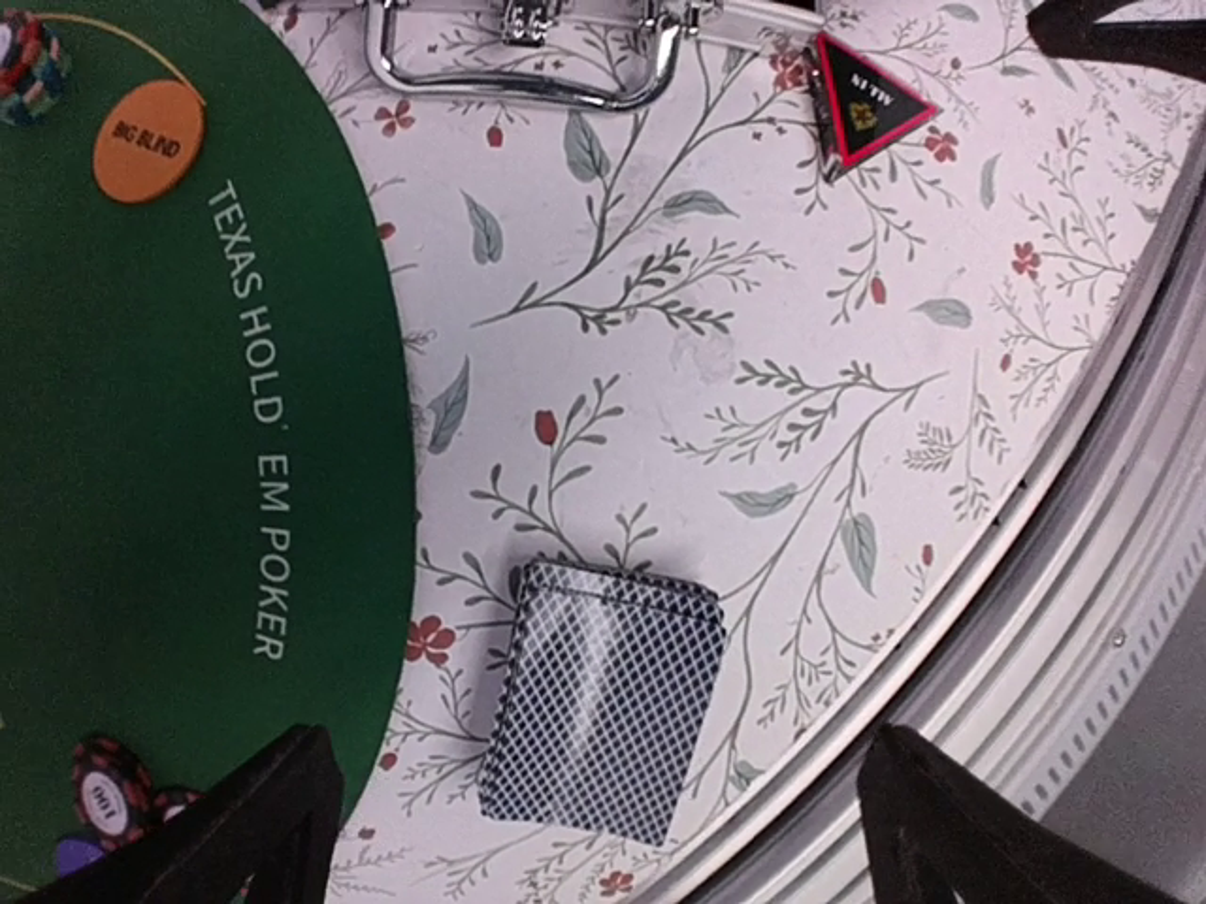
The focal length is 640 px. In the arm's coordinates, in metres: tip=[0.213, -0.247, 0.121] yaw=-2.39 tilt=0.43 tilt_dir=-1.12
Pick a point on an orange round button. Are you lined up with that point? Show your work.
Orange round button: at (147, 142)
Spot straight below the gripper: (558, 608)
Error right in the image ≈ -0.150 m
Error up in the image ≈ 0.159 m
Image right, in the arm's axes = (cos(yaw), sin(yaw)) = (cos(-2.39), sin(-2.39)) = (-0.731, -0.683)
Image up, in the arm's axes = (-sin(yaw), cos(yaw)) = (0.683, -0.731)
Move = error right × image right + error up × image up = -0.150 × (-0.731, -0.683) + 0.159 × (0.683, -0.731) = (0.218, -0.014) m
Goal = tip + move = (0.213, -0.247) + (0.218, -0.014) = (0.431, -0.261) m
Length of the move = √(0.218² + (-0.014)²) = 0.218 m
Lined up (within 0.02 m)? 0.218 ≥ 0.02, so no
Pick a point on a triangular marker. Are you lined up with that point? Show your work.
Triangular marker: at (869, 108)
Spot straight below the gripper: (558, 608)
Error right in the image ≈ 0.118 m
Error up in the image ≈ 0.174 m
Image right, in the arm's axes = (cos(yaw), sin(yaw)) = (cos(-2.39), sin(-2.39)) = (-0.731, -0.683)
Image up, in the arm's axes = (-sin(yaw), cos(yaw)) = (0.683, -0.731)
Move = error right × image right + error up × image up = 0.118 × (-0.731, -0.683) + 0.174 × (0.683, -0.731) = (0.033, -0.208) m
Goal = tip + move = (0.213, -0.247) + (0.033, -0.208) = (0.246, -0.455) m
Length of the move = √(0.033² + (-0.208)²) = 0.211 m
Lined up (within 0.02 m)? 0.211 ≥ 0.02, so no
